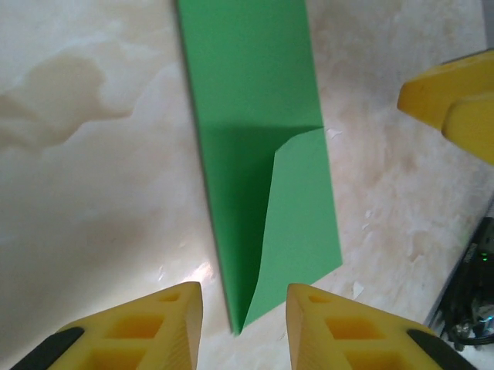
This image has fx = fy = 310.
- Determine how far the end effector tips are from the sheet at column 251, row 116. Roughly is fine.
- Close to 10 cm.
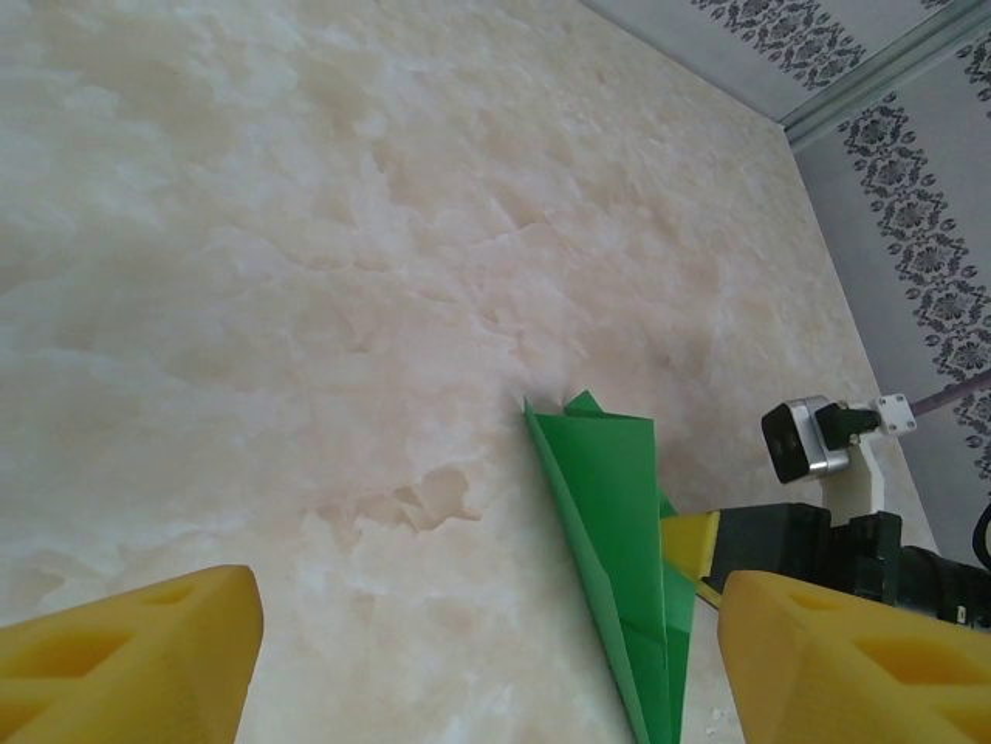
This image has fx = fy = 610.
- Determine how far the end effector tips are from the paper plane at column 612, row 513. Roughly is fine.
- Close to 21 cm.
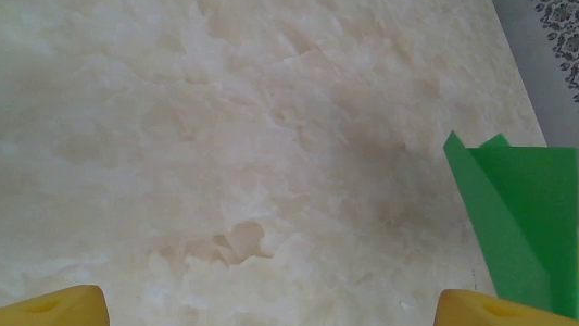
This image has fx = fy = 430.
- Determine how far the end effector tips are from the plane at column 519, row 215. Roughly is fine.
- Close to 20 cm.
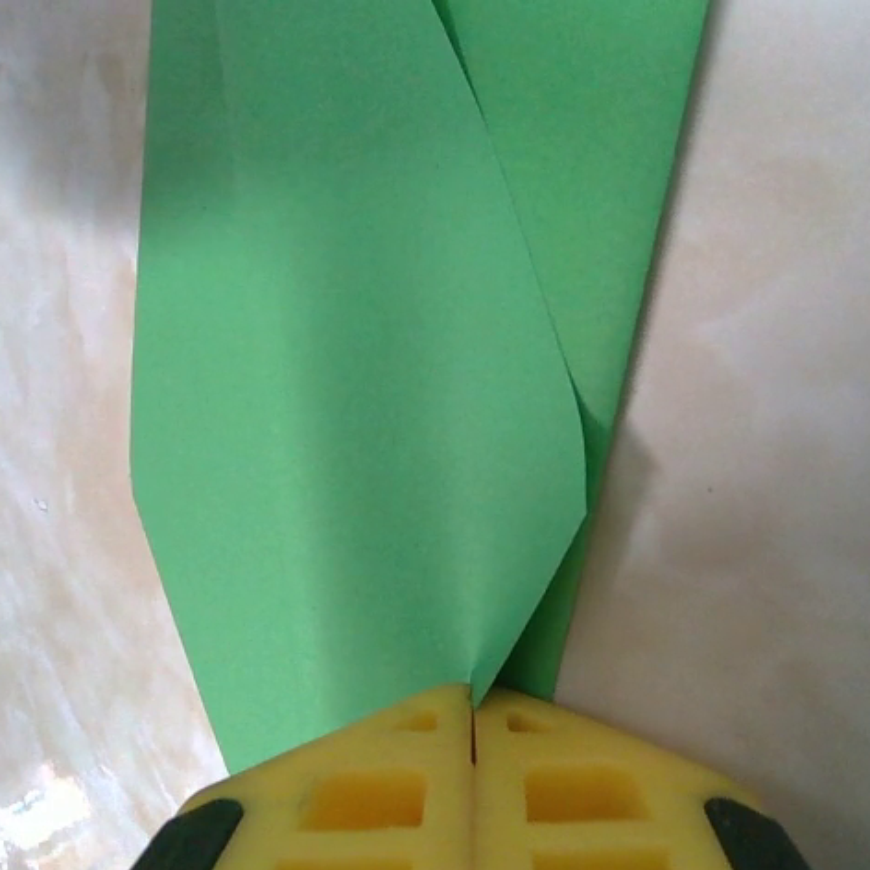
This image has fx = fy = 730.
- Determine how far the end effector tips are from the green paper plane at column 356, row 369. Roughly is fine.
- Close to 5 cm.
